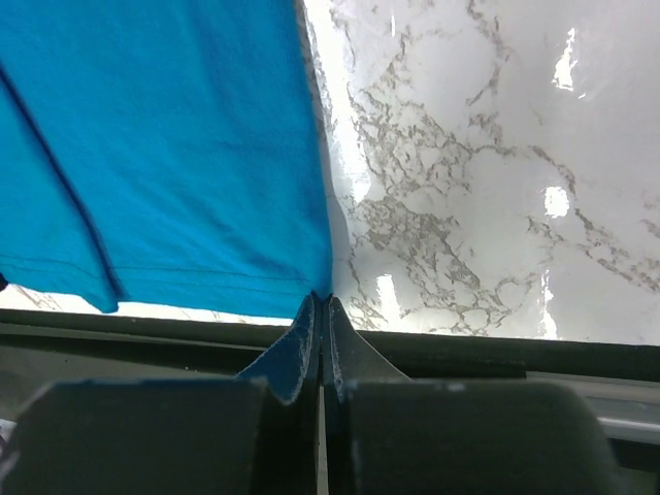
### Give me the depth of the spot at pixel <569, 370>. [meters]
0.141 meters

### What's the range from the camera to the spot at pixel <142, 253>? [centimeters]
17.8 centimeters

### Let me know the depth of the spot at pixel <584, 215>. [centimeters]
10.9 centimeters

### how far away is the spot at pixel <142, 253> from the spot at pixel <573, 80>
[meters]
0.169 meters

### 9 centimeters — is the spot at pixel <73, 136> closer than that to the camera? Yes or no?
no

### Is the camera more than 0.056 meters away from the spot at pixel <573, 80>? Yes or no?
yes

